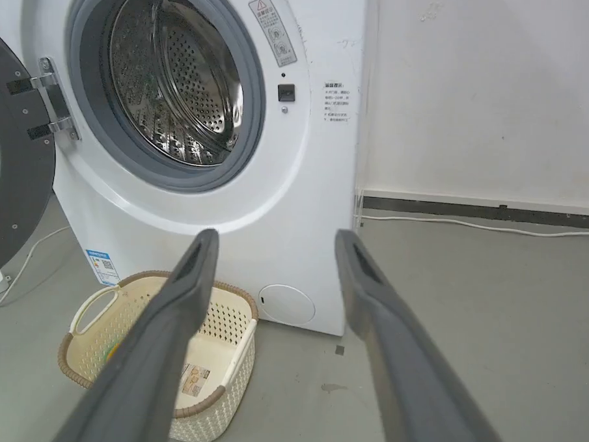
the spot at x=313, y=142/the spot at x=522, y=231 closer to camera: spot at x=313, y=142
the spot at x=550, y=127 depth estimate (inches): 33.0
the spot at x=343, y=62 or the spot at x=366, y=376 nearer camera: spot at x=343, y=62
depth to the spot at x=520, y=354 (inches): 24.5
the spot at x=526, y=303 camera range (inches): 28.7
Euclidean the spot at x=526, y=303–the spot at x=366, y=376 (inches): 16.5
